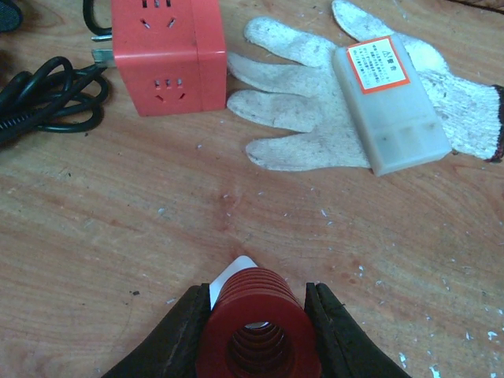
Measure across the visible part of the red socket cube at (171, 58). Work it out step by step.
Real size ≈ 5.8 cm
Edges: (113, 58), (226, 58)
Size in pixels = 226 - 113 = 113 px
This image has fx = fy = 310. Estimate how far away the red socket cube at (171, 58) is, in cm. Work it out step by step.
Depth = focal length × real size / size in pixels = 310 × 5.8 / 113 = 15.9 cm
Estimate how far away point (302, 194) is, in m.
0.206
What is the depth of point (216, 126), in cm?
21.4
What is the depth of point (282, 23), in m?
0.243
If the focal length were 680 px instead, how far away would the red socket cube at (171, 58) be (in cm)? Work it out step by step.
Depth = focal length × real size / size in pixels = 680 × 5.8 / 113 = 34.9 cm
